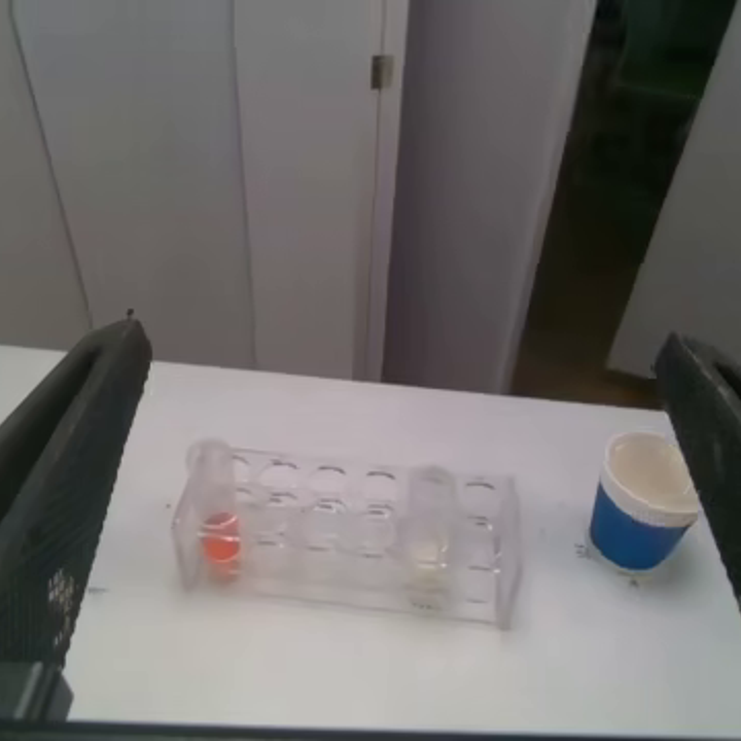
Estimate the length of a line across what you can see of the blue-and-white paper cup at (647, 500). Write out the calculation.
Physical size ≈ 10.4 cm
Endpoints: (634, 571), (661, 434)
Size in the image = √((661 − 634)² + (571 − 434)²) = 140 px
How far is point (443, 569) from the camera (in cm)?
45.0
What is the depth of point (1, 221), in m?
1.39
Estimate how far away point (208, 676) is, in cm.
44.0
